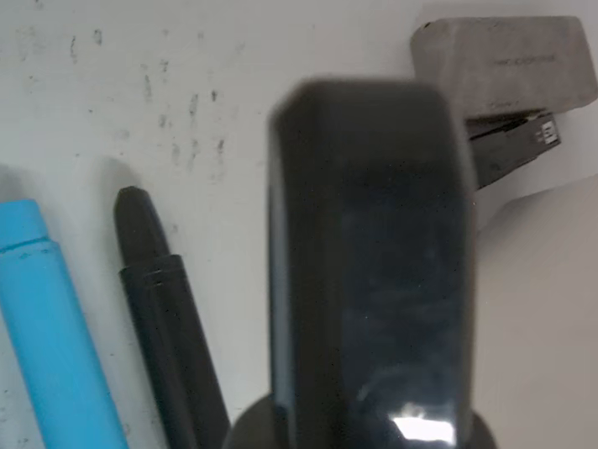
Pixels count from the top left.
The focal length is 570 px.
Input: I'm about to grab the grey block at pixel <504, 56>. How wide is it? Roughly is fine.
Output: 7 cm
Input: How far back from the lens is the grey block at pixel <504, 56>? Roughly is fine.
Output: 41 cm
